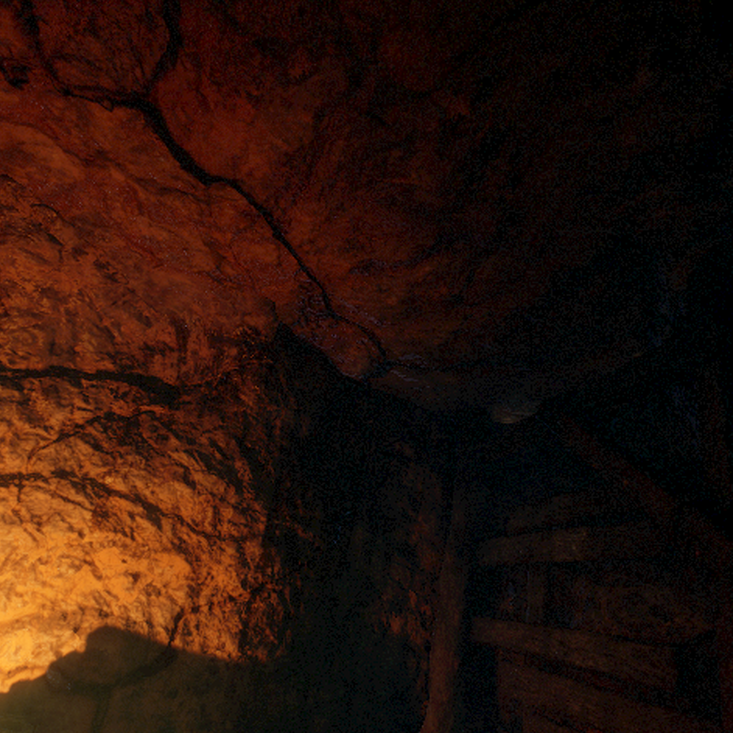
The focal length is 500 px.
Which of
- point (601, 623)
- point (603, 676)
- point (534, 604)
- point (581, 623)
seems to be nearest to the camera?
point (603, 676)

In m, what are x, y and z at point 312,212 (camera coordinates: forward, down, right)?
(3.17, -0.94, -0.34)

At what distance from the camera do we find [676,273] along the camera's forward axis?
3.04 meters

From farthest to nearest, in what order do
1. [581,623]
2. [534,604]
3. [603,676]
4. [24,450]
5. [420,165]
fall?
[24,450] → [534,604] → [581,623] → [603,676] → [420,165]

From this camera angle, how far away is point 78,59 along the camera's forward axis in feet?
8.43

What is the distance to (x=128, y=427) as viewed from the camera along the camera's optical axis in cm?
466

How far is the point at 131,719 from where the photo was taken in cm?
385

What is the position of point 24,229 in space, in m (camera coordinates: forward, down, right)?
(3.75, -0.99, -2.50)

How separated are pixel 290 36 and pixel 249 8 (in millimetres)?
183

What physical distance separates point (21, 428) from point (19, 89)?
9.19 ft

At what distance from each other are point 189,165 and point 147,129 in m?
0.26

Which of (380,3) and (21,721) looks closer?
(380,3)

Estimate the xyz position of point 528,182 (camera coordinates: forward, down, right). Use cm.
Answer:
(267, -95, 85)

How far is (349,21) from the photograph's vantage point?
2.12 meters

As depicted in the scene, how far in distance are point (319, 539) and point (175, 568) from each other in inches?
52.7

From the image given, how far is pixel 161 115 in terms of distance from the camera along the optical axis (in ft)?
8.76

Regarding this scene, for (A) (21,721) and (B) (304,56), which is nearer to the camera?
(B) (304,56)

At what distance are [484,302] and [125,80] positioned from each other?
2554 mm

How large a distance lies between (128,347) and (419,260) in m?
3.02

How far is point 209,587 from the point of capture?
434cm

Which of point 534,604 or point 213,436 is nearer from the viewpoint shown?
point 534,604

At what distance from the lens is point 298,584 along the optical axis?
4.52 meters

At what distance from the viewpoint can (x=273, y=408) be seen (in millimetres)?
4845
